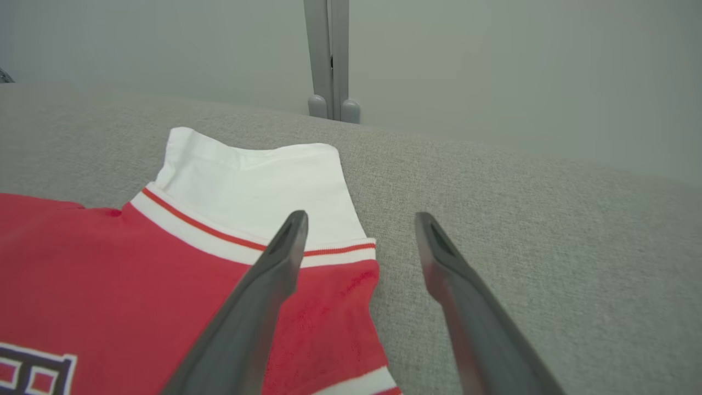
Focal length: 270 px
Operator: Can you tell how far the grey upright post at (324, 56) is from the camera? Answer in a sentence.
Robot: The estimated depth of the grey upright post at (324, 56) from the camera is 49.8 centimetres.
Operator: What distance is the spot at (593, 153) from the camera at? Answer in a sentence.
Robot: The range from the camera to the spot at (593, 153) is 48.1 centimetres.
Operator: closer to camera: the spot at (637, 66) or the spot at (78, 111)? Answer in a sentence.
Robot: Weighing the spot at (637, 66) against the spot at (78, 111) for camera distance, the nearer is the spot at (78, 111).
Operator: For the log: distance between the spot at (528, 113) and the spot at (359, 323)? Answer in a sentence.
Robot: distance from the spot at (528, 113) to the spot at (359, 323) is roughly 50.0 centimetres
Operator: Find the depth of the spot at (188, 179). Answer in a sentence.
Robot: The spot at (188, 179) is at a depth of 19.9 centimetres.
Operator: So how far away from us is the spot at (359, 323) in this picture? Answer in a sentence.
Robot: Judging by eye, the spot at (359, 323) is 13.5 centimetres from the camera.
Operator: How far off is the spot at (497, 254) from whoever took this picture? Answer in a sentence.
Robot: The distance from the camera to the spot at (497, 254) is 16.8 centimetres.
